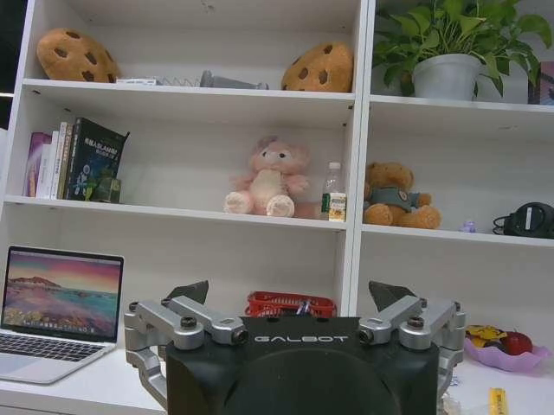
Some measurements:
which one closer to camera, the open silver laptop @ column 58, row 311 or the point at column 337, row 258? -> the open silver laptop @ column 58, row 311
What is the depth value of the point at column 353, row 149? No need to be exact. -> 35 in
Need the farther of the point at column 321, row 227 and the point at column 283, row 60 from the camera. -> the point at column 283, row 60
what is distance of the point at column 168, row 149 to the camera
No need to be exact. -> 46 in
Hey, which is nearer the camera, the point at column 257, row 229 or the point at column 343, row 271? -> the point at column 343, row 271
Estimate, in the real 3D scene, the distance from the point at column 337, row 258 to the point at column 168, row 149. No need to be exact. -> 27 in
